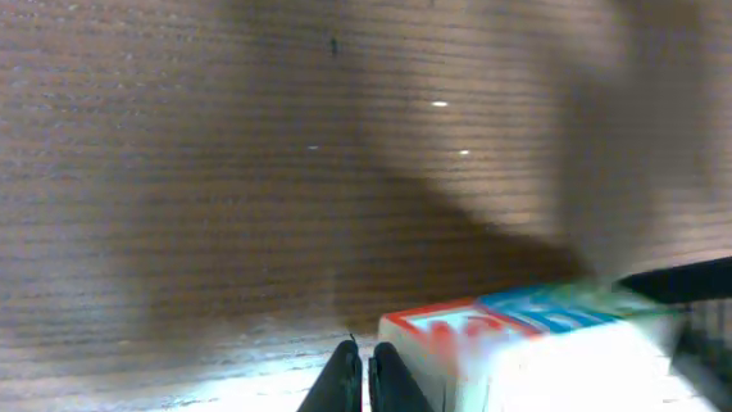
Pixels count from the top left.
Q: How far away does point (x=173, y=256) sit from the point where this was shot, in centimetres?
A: That's 11.4 cm.
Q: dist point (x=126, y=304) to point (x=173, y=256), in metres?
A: Somewhere around 0.017 m.
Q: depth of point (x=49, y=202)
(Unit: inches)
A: It's 4.2 in away.
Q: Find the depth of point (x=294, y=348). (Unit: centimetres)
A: Around 12.3 cm.
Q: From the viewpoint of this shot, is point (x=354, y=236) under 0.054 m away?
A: nope
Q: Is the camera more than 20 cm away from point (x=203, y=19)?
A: nope
